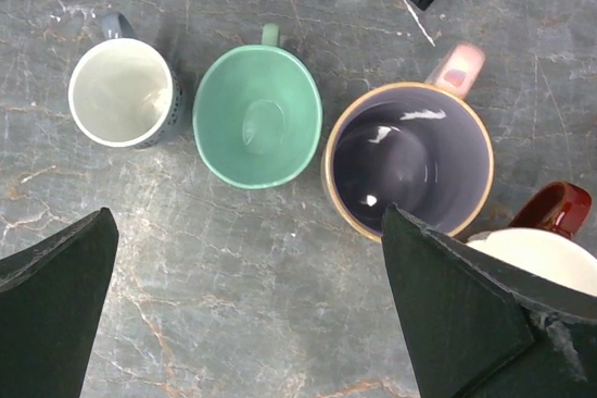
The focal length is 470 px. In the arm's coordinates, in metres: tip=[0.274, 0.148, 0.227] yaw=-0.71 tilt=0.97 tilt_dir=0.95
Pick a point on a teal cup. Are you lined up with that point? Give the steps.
Teal cup: at (257, 116)
Going straight down, the gripper lands at: (285, 209)
Gap right in the picture ≈ -0.022 m
Gap up in the picture ≈ 0.072 m
Picture right, in the arm's axes = (cos(yaw), sin(yaw)) = (cos(-0.71), sin(-0.71)) = (0.758, -0.652)
Picture up, in the arm's axes = (-sin(yaw), cos(yaw)) = (0.652, 0.758)
Move = gap right * picture right + gap up * picture up = -0.022 * (0.758, -0.652) + 0.072 * (0.652, 0.758) = (0.030, 0.069) m
New position = tip + move = (0.274, 0.148) + (0.030, 0.069) = (0.304, 0.217) m
Length of the move = sqrt(0.030^2 + 0.069^2) = 0.075 m
Lined up (within 0.02 m)? 0.075 >= 0.02, so no
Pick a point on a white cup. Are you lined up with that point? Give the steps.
White cup: at (121, 92)
Going straight down, the gripper lands at: (285, 209)
Gap right in the picture ≈ -0.115 m
Gap up in the picture ≈ 0.083 m
Picture right, in the arm's axes = (cos(yaw), sin(yaw)) = (cos(-0.71), sin(-0.71)) = (0.758, -0.652)
Picture up, in the arm's axes = (-sin(yaw), cos(yaw)) = (0.652, 0.758)
Move = gap right * picture right + gap up * picture up = -0.115 * (0.758, -0.652) + 0.083 * (0.652, 0.758) = (-0.033, 0.138) m
New position = tip + move = (0.274, 0.148) + (-0.033, 0.138) = (0.241, 0.286) m
Length of the move = sqrt((-0.033)^2 + 0.138^2) = 0.142 m
Lined up (within 0.02 m)? 0.142 >= 0.02, so no
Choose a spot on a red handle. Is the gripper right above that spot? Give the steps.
Red handle: at (567, 208)
Going straight down, the gripper lands at: (285, 209)
Gap right in the picture ≈ 0.169 m
Gap up in the picture ≈ 0.003 m
Picture right, in the arm's axes = (cos(yaw), sin(yaw)) = (cos(-0.71), sin(-0.71)) = (0.758, -0.652)
Picture up, in the arm's axes = (-sin(yaw), cos(yaw)) = (0.652, 0.758)
Move = gap right * picture right + gap up * picture up = 0.169 * (0.758, -0.652) + 0.003 * (0.652, 0.758) = (0.130, -0.108) m
New position = tip + move = (0.274, 0.148) + (0.130, -0.108) = (0.404, 0.040) m
Length of the move = sqrt(0.130^2 + (-0.108)^2) = 0.169 m
Lined up (within 0.02 m)? 0.169 >= 0.02, so no
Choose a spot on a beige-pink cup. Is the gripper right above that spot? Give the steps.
Beige-pink cup: at (408, 160)
Going straight down, the gripper lands at: (285, 209)
Gap right in the picture ≈ 0.093 m
Gap up in the picture ≈ 0.038 m
Picture right, in the arm's axes = (cos(yaw), sin(yaw)) = (cos(-0.71), sin(-0.71)) = (0.758, -0.652)
Picture up, in the arm's axes = (-sin(yaw), cos(yaw)) = (0.652, 0.758)
Move = gap right * picture right + gap up * picture up = 0.093 * (0.758, -0.652) + 0.038 * (0.652, 0.758) = (0.095, -0.032) m
New position = tip + move = (0.274, 0.148) + (0.095, -0.032) = (0.369, 0.116) m
Length of the move = sqrt(0.095^2 + (-0.032)^2) = 0.100 m
Lined up (within 0.02 m)? 0.100 >= 0.02, so no
